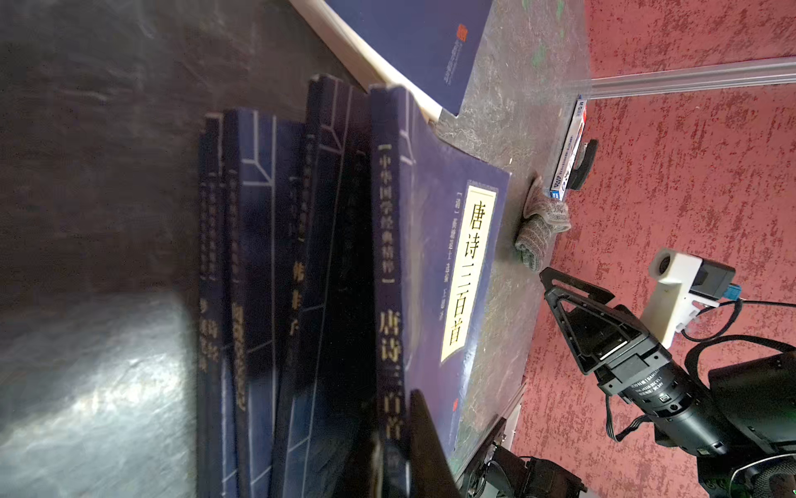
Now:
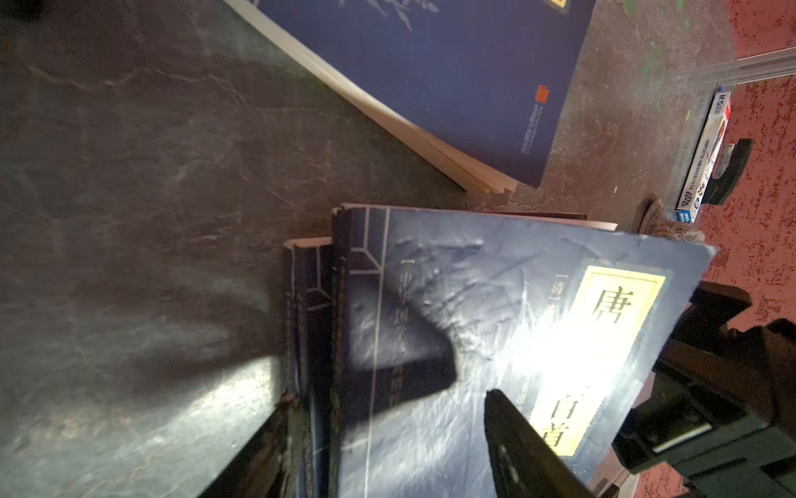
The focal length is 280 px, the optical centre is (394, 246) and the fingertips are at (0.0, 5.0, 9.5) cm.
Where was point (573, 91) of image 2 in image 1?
[482, 60]
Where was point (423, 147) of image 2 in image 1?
[354, 62]
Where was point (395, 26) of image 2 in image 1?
out of view
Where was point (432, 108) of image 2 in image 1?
[365, 16]
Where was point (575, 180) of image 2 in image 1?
[482, 143]
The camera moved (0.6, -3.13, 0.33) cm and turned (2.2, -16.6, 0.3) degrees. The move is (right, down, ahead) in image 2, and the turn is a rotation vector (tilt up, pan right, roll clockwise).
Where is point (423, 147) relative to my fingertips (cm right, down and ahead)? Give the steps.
Match in image 1: (354, 62)
Lens distortion: small
With the camera's turn undone = (354, 62) rotated by (-2.2, 16.6, -0.3) degrees = (435, 77)
Shift in y = 77 - 147 = -70 px
Pixels from centre = 77 - 246 = -169 px
Depth = (focal length * move down - pixels from centre * move ahead) / shift = (280 * (-3.13) - (-169) * 0.33) / (-70) = (-876.4 - (-55.77)) / (-70) = -820.63 / (-70) = 11.7 cm
Right of the camera ~ 1.2 cm
Down from the camera ~ -3.9 cm
From the fingertips = (right, down, depth) - fingertips = (1.2, -3.9, 11.7) - (0.0, 5.0, 9.5) = (1.2, -8.9, 2.2) cm
Between the fingers? no
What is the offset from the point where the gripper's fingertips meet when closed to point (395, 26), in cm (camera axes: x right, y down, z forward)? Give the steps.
Match in image 1: out of view, so can't triangulate
Depth by eye ~ 10.4 cm
Right of the camera ~ 0.0 cm
Down from the camera ~ -7.7 cm
From the fingertips = (right, down, depth) - fingertips = (0.0, -7.7, 10.4) - (0.0, 5.0, 9.5) = (0.0, -12.7, 0.9) cm
Between the fingers? no
